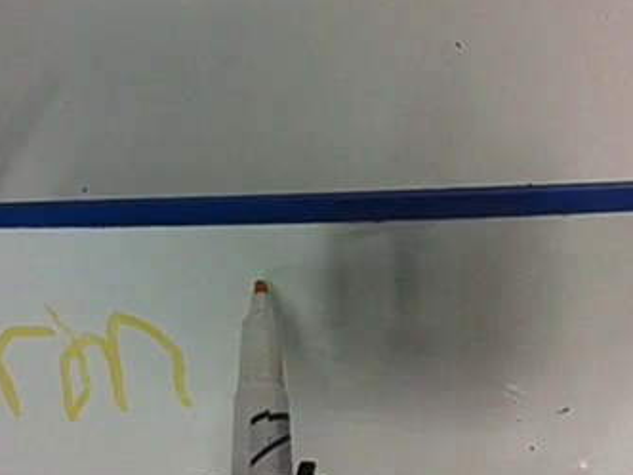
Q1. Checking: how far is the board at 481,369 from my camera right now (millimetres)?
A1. 161 millimetres

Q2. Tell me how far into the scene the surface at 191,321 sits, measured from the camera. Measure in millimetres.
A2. 164 millimetres

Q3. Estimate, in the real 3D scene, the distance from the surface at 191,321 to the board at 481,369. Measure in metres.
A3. 0.074 metres

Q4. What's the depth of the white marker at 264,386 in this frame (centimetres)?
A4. 11.6 centimetres

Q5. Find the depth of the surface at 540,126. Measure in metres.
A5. 0.397 metres

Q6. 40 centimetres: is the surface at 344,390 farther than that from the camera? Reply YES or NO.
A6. NO

